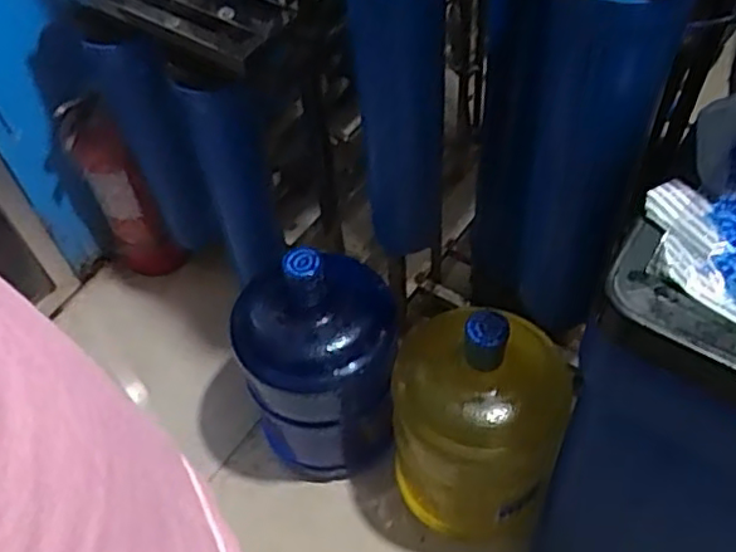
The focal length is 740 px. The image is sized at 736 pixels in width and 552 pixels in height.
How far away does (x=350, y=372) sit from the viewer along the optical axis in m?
1.11

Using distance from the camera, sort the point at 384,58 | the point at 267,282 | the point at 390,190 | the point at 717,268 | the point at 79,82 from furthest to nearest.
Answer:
the point at 390,190, the point at 79,82, the point at 267,282, the point at 384,58, the point at 717,268

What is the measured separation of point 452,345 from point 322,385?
204 mm

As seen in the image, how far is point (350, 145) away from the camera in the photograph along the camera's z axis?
5.245 feet

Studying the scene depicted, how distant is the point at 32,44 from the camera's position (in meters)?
1.24

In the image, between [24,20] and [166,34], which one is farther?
[24,20]

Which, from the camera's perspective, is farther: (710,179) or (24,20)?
(24,20)

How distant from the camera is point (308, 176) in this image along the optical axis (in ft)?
5.21

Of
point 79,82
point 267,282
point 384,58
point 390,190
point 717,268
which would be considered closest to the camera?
point 717,268

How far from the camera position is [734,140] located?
670mm

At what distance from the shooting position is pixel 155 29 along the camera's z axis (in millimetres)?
1048

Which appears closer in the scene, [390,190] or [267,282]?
[267,282]

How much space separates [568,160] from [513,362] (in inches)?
15.98

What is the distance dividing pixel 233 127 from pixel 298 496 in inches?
26.46

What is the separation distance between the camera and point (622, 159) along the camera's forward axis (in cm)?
120.4

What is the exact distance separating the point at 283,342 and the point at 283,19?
463 millimetres

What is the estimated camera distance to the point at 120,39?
3.608 feet

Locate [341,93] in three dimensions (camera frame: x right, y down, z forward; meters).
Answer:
(-0.055, -0.381, 1.547)

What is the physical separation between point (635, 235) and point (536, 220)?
2.506 feet

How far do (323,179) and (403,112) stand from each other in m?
0.31

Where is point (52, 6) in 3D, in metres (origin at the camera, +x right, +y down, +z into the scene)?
(-0.497, -0.423, 1.170)

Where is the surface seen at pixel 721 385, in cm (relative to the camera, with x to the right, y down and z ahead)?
(28.9, 8.9, 60.4)

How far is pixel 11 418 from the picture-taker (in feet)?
0.45
